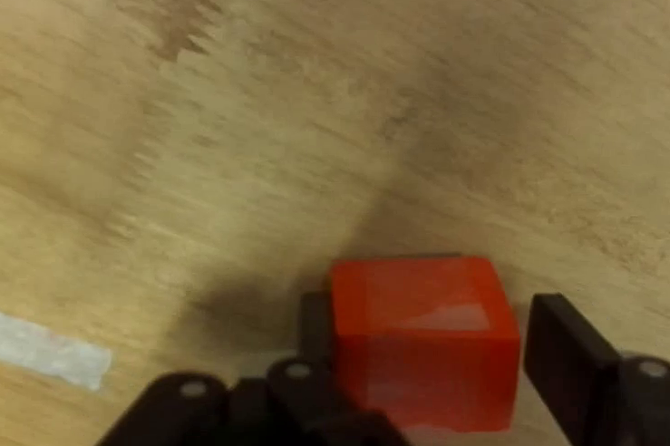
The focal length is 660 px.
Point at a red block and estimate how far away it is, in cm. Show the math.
Pixel: (422, 314)
Edge pixels: (335, 347), (519, 343)
Size in the image = √((519 − 335)² + (347 − 343)²) = 184 px
Physical size ≈ 3.9 cm
Depth = focal length × physical size ÷ size in the image = 660 × 3.9 ÷ 184 = 14.0 cm
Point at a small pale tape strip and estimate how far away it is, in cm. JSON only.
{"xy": [15, 341], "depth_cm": 17.2}
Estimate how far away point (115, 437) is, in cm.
10.2
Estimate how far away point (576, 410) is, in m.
0.140
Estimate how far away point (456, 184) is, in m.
0.163
